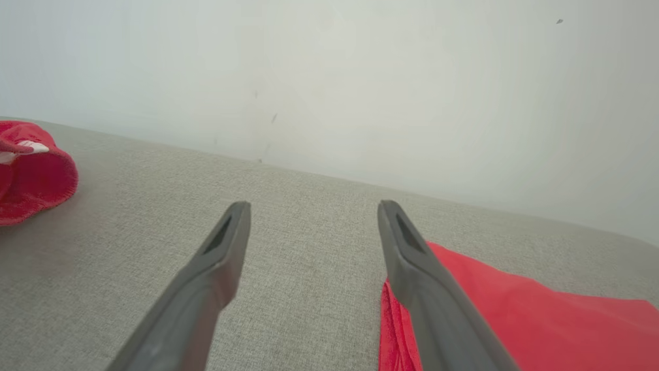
Prompt: What distance separates the spot at <580, 68> from the camera?
(1) 86.4 cm
(2) 19.2 cm
(3) 40.7 cm
Response: (3)

Prompt: Tell me how far into the scene the spot at <9, 288> sits, measured from the camera.
(1) 20.7 cm
(2) 40.1 cm
Response: (1)

Prompt: Work out how far the spot at <292, 202> is from the camera's viewpoint.
(1) 32.9 cm
(2) 19.8 cm
(3) 54.6 cm
Response: (1)

